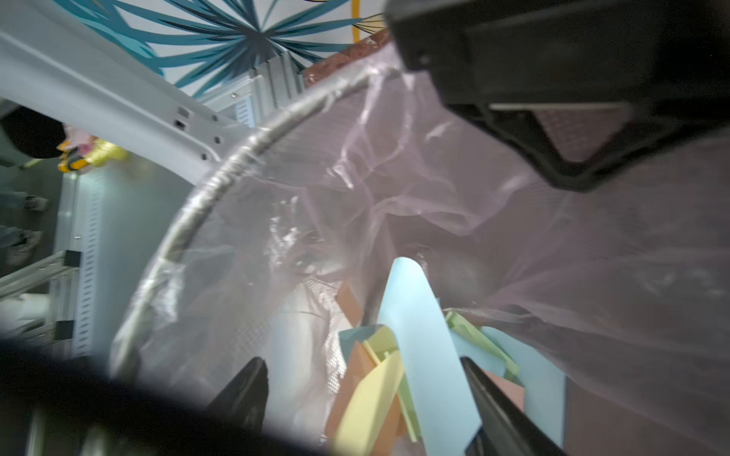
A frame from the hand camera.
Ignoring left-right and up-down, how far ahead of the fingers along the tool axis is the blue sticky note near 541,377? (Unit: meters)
Estimated 0.055 m.
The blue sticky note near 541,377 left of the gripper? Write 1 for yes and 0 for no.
0
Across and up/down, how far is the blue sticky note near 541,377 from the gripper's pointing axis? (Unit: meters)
Shift 0.128 m right and 0.083 m down.
